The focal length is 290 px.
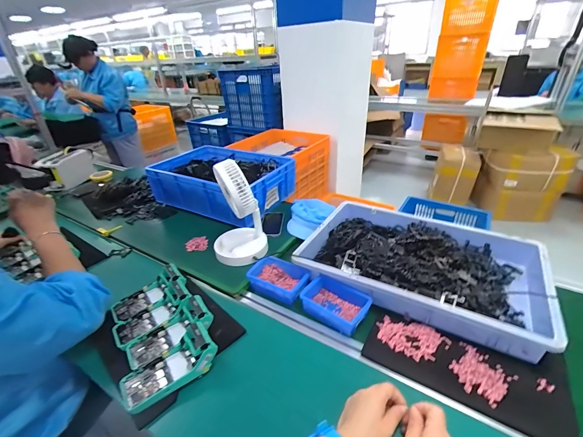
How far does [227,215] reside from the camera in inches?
39.73

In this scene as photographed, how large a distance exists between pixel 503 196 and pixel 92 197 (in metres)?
2.651

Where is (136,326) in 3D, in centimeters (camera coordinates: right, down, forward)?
(-34.1, 23.7, 63.8)

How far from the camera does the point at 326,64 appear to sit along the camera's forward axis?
1.792 metres

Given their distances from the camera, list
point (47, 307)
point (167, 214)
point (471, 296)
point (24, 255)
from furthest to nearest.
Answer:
point (167, 214) > point (24, 255) > point (471, 296) > point (47, 307)

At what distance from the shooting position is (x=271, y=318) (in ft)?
2.267

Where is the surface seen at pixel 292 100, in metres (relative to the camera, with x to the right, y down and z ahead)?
(0.008, -0.761, 1.866)

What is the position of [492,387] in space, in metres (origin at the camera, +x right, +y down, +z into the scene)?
(0.358, 0.301, 0.516)

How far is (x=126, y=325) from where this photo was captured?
0.640m

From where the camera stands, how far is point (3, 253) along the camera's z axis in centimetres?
81.5

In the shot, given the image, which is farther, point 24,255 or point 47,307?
point 24,255

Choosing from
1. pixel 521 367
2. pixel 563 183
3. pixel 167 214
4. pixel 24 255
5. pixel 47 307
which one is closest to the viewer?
pixel 47 307

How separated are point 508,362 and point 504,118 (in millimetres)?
2276

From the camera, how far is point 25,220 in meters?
0.632

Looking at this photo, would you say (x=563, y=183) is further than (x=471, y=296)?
Yes

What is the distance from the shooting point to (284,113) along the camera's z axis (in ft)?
6.203

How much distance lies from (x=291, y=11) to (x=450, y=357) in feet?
5.883

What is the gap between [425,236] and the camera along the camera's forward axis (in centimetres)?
84.4

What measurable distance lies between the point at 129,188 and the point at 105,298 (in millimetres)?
741

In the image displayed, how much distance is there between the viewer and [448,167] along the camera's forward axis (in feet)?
8.088

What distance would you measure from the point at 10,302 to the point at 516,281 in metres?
1.060

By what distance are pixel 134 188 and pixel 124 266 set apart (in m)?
0.444

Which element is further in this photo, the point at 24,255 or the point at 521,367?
the point at 24,255
